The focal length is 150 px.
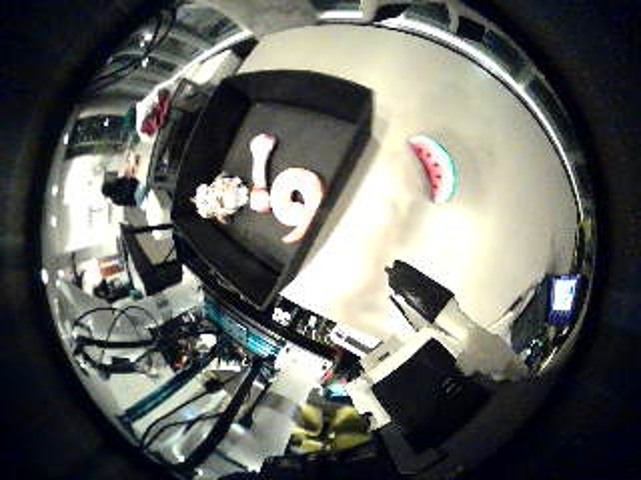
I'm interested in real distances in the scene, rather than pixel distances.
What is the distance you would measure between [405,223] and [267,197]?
1.009ft

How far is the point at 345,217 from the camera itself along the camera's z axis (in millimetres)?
322

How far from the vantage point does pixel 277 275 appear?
372 millimetres

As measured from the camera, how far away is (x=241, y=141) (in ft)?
1.18

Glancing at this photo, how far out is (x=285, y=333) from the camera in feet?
1.24

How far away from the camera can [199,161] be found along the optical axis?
31.2 cm

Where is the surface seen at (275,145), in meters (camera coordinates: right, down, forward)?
(-0.107, -0.232, 0.334)

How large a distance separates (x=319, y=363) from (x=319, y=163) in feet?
1.64

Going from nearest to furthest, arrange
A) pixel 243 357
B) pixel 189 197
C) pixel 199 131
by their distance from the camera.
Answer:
pixel 199 131 → pixel 189 197 → pixel 243 357

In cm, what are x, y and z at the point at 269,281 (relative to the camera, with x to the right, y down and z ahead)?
(-11.2, 10.2, 33.1)

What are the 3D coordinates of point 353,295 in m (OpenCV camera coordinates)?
(0.085, 0.140, 0.342)

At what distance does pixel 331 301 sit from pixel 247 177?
1.300 ft

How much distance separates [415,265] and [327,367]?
34.5cm

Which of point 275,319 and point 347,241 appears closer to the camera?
point 347,241

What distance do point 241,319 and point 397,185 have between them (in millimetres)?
550

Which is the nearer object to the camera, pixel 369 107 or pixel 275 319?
pixel 369 107

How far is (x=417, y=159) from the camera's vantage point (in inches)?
10.09

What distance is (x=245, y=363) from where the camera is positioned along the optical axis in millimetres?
579

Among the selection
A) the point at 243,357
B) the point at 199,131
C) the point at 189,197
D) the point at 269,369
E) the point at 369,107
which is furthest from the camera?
the point at 243,357

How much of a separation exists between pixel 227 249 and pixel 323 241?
24.7cm

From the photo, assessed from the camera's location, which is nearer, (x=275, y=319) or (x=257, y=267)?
(x=257, y=267)

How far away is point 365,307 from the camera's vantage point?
1.106 ft

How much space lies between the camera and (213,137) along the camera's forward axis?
30.5 centimetres
